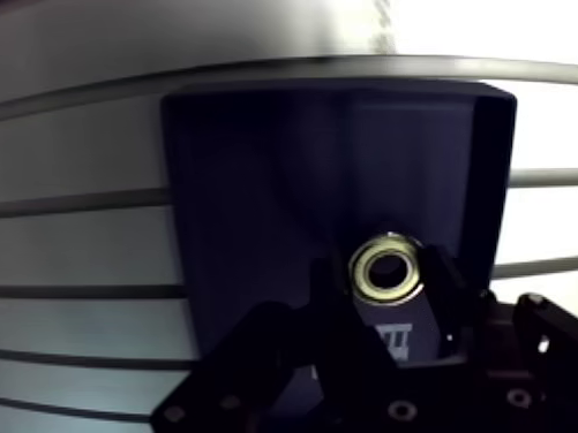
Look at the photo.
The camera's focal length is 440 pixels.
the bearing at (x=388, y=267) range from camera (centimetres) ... 18
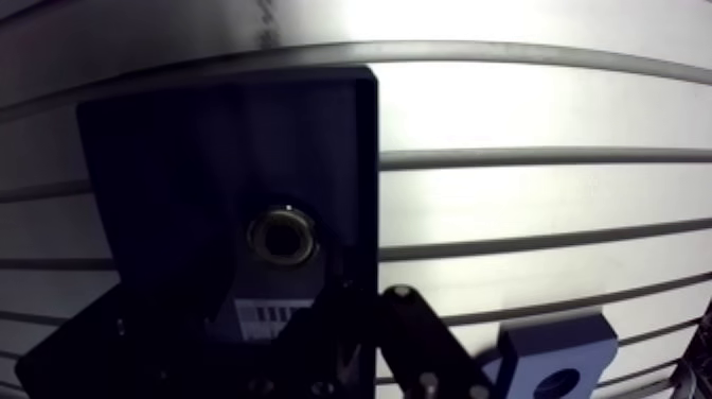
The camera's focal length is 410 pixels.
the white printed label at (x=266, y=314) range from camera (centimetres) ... 21
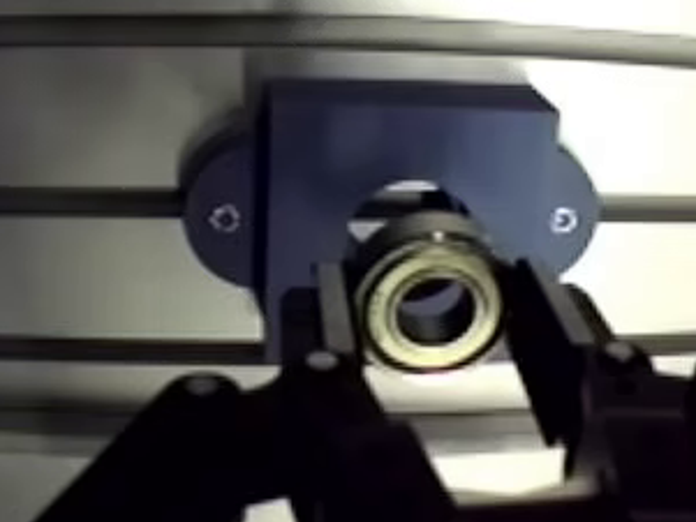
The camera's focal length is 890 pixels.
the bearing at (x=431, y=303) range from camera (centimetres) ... 18
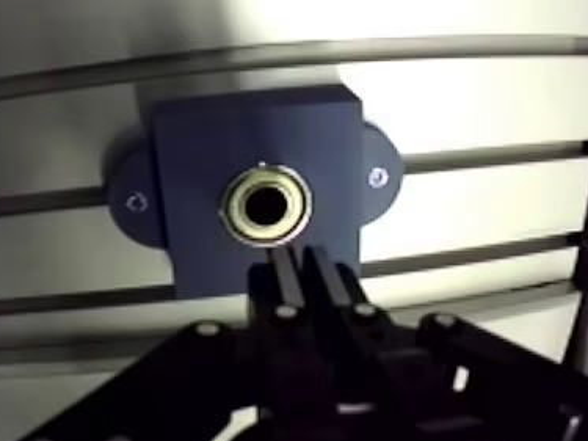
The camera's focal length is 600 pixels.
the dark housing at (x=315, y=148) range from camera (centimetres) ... 22
